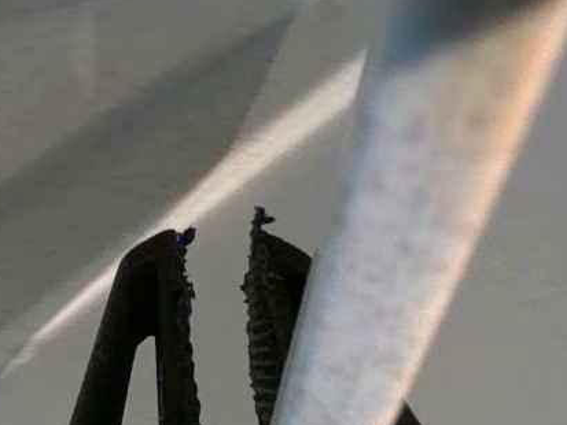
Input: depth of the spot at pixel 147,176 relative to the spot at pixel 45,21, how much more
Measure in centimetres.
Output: Looks like 8.4 centimeters.
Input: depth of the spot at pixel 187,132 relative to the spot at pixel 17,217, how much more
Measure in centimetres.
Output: Looks like 5.2 centimeters.
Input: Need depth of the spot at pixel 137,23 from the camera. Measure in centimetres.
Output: 30.6 centimeters from the camera.
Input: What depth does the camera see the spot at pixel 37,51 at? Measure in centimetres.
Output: 27.4 centimeters, roughly.
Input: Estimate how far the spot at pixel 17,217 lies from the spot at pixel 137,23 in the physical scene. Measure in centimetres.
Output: About 8.1 centimeters.
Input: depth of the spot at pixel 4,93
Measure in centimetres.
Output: It's about 27.3 centimeters away.
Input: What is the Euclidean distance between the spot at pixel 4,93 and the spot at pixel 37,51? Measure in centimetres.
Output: My estimate is 1.7 centimeters.
